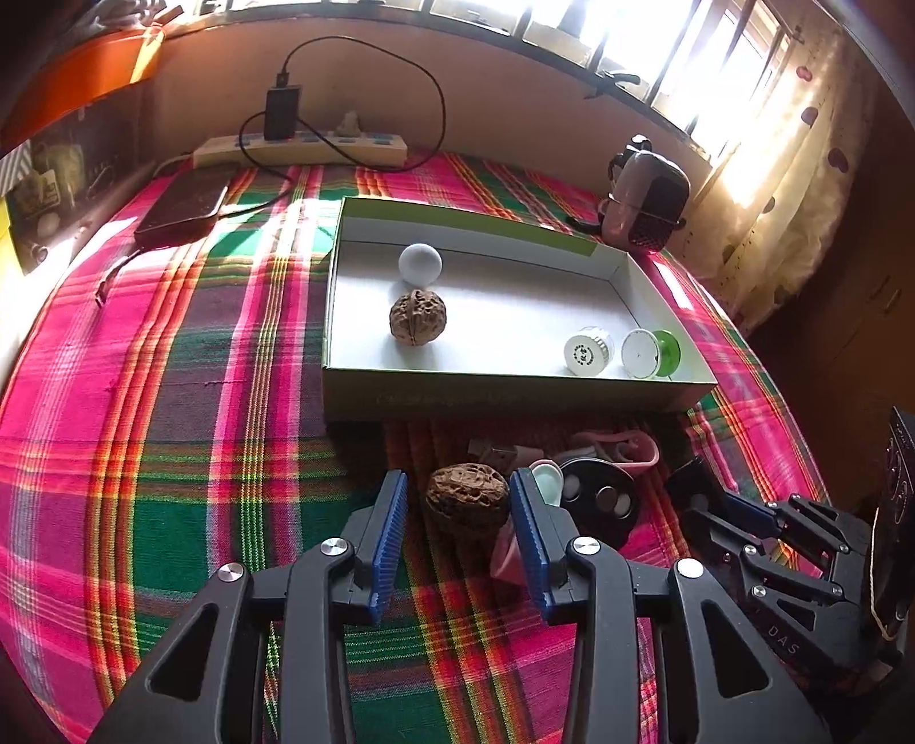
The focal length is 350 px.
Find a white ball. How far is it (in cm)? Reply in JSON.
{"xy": [421, 264], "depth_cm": 19.8}
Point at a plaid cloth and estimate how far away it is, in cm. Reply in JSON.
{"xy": [172, 430], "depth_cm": 11.6}
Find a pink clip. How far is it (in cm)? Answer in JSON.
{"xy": [621, 447], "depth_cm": 16.3}
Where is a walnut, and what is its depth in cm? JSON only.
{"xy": [468, 499], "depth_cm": 11.4}
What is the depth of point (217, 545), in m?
0.098
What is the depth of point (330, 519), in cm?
12.0
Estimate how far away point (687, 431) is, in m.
0.208
